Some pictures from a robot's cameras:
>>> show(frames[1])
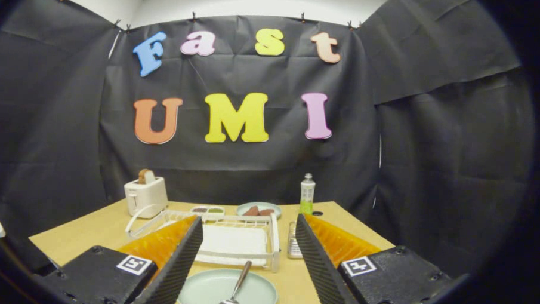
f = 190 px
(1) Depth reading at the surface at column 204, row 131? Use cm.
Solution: 96.8
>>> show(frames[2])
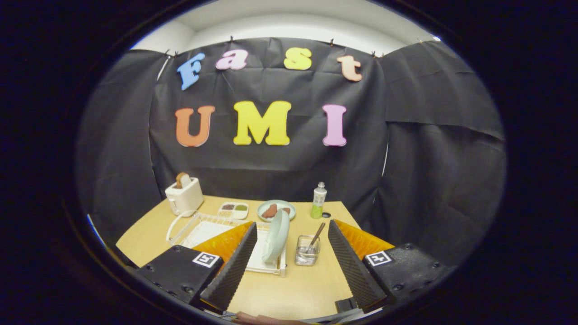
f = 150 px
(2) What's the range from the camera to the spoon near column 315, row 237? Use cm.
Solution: 39.6
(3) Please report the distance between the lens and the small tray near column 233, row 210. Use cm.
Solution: 66.6
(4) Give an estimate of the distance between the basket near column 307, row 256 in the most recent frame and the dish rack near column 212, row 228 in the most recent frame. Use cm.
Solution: 39.5
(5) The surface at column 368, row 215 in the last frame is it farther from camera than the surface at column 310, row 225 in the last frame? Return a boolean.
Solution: true
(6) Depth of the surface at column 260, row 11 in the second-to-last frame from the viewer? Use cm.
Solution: 98.7
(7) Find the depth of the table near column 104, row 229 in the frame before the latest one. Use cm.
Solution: 40.4
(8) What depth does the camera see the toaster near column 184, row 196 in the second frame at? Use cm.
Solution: 50.7
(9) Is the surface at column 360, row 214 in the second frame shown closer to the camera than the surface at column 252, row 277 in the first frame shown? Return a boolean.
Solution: false
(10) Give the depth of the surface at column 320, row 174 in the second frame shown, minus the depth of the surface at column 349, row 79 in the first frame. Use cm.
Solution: -14.1
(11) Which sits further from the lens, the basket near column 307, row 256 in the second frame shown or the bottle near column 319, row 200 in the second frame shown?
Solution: bottle
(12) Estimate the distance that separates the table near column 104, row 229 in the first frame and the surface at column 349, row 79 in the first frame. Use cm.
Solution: 147.7
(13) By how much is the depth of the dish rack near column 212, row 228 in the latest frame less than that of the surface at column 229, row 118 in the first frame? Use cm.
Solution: 50.8
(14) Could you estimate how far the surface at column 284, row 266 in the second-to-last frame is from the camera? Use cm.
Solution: 38.3
